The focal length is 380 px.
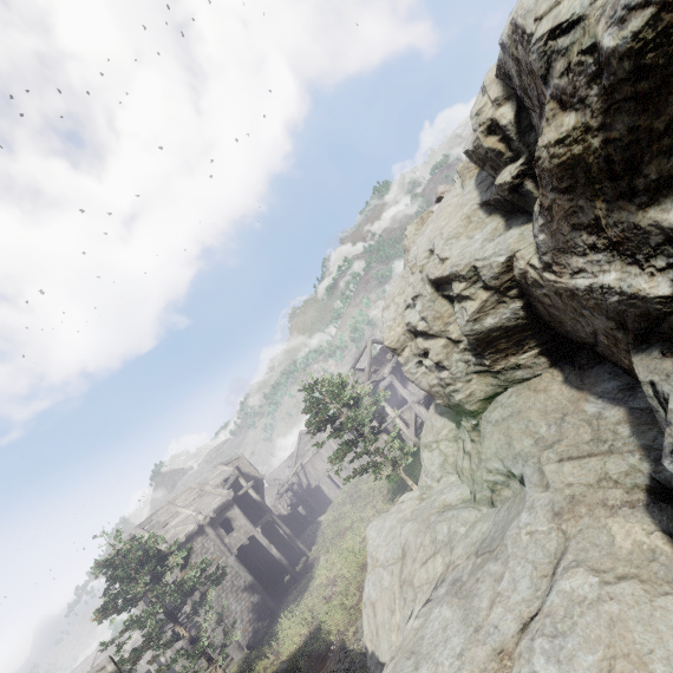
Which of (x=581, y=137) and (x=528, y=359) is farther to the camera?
(x=528, y=359)

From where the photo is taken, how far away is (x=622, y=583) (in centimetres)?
375

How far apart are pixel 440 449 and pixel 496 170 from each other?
7815 millimetres

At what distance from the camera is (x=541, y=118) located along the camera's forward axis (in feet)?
12.6

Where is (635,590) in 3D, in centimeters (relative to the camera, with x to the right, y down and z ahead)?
(303, 258, 364)

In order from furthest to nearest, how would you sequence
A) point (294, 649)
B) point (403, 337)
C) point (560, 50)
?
point (294, 649) → point (403, 337) → point (560, 50)

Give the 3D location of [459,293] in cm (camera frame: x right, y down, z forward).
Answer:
(216, -73, 657)

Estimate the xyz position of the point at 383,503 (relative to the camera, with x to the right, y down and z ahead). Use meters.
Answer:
(2.74, 9.80, 21.60)

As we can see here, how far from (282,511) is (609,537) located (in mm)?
45991

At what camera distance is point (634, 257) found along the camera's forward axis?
123 inches

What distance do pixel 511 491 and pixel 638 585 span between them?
113 inches

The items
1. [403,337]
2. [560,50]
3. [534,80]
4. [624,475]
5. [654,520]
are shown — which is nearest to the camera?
[560,50]

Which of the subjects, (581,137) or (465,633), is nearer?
(581,137)

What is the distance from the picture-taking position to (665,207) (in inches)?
105

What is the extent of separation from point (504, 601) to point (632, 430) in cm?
265

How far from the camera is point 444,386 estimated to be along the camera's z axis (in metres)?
8.33

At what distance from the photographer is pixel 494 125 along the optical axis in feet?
15.9

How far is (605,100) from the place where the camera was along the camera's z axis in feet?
8.36

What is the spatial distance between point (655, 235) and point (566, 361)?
13.0 ft

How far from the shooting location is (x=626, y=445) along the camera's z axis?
4577mm

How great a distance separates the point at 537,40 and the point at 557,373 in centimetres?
503

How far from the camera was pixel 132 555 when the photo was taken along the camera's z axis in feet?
51.2

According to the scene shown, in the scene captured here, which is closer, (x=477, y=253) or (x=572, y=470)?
(x=572, y=470)
